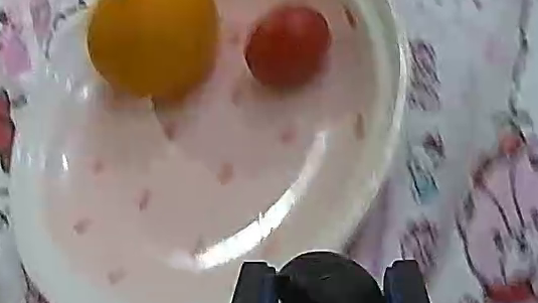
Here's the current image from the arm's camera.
Trimming a strip off just one side edge, which side, left or right, would you crop to cut out the red tomato @ [285, 51] but keep the orange fruit @ [156, 24]? Right
If this photo were rotated 180 degrees, which side would the orange fruit @ [156, 24] be on, left or right? Right
